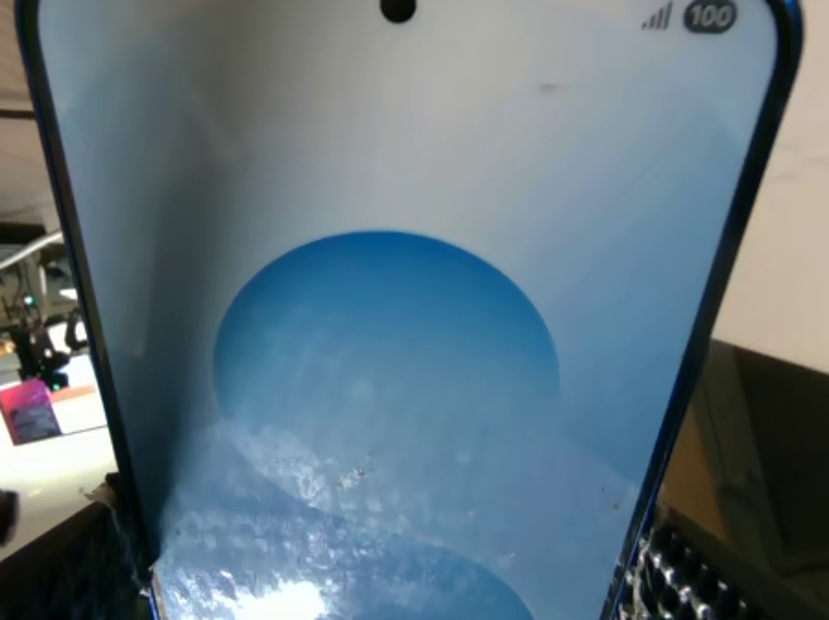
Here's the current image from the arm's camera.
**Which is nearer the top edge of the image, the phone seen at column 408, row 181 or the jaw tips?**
The phone seen at column 408, row 181 is closer to the top edge than the jaw tips.

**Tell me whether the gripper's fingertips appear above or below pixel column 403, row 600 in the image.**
The gripper's fingertips appear above pixel column 403, row 600 in the image.

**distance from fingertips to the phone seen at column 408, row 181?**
The phone lies roughly 2.3 inches from the fingertips.

